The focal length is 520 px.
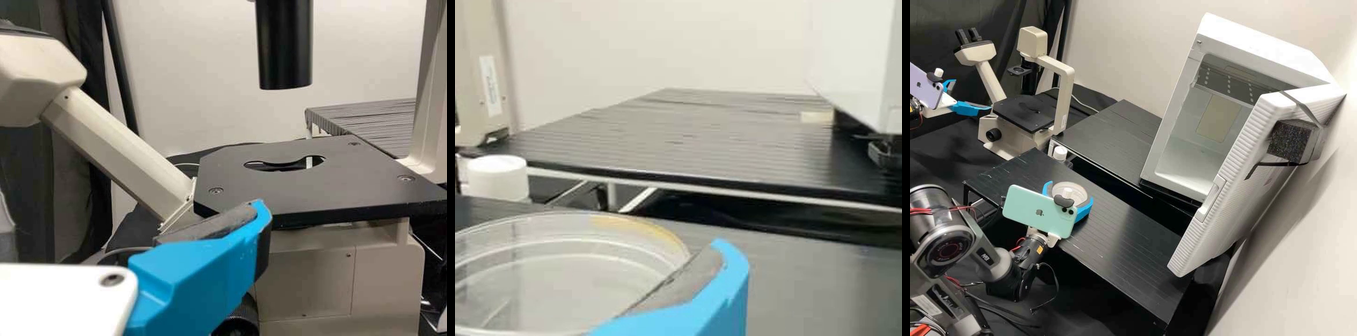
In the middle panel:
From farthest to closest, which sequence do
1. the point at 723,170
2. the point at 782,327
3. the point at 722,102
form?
the point at 722,102 → the point at 723,170 → the point at 782,327

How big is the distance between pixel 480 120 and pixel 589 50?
873 mm

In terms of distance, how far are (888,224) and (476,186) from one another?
291 millimetres

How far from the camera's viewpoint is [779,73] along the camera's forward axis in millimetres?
1162

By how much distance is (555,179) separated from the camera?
1.483ft

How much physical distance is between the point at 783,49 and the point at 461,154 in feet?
2.730

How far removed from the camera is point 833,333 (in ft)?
0.581

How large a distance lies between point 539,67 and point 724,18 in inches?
19.84

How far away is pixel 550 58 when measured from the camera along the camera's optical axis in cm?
136.3

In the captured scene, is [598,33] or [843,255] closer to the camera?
[843,255]

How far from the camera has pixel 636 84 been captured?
129.0 cm

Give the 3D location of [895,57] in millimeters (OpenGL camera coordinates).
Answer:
(136, 69, -327)

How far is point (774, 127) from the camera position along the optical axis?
2.019 ft

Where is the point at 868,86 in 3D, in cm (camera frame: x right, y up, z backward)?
(13.4, 5.7, -36.5)

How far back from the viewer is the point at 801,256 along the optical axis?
0.238m

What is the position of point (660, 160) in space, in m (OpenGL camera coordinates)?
(-0.015, 0.006, -0.453)

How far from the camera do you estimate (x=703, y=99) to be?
0.863 m

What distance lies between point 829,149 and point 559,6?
38.84 inches

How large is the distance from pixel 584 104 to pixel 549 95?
0.103 meters

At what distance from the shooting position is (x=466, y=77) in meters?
0.462

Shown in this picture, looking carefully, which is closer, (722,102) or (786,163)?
(786,163)

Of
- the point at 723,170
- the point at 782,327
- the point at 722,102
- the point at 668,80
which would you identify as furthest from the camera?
the point at 668,80

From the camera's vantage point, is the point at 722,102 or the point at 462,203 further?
the point at 722,102
